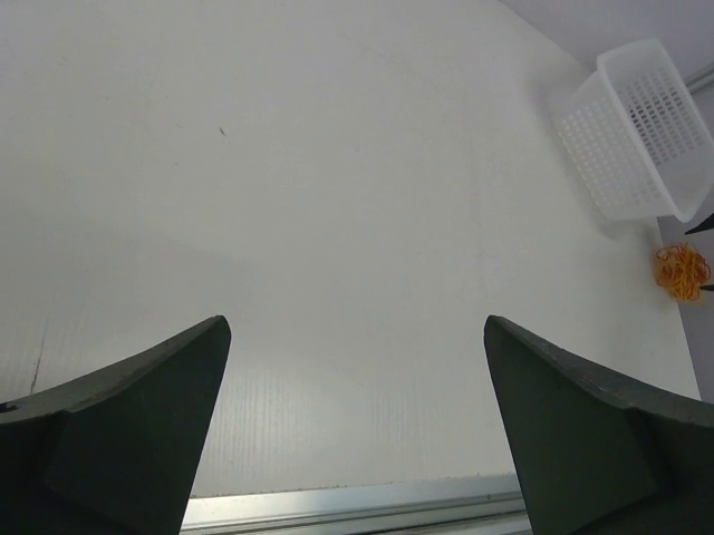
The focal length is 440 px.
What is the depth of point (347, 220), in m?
0.390
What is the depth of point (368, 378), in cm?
35.8
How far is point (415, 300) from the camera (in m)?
0.410
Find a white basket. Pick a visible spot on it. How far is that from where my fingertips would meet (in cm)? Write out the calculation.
Where the fingertips would meet: pixel (354, 324), depth ≈ 14.9 cm
White basket: pixel (636, 136), depth ≈ 58.6 cm
Forward = object depth - fingertip depth = 58.6 - 14.9 = 43.7 cm
Right of the fingertips ≈ 37.7 cm
Down from the fingertips ≈ -20.4 cm
Straight-line distance = √(forward² + right² + down²) = √(43.7² + 37.7² + (-20.4)²) = 61.2 cm
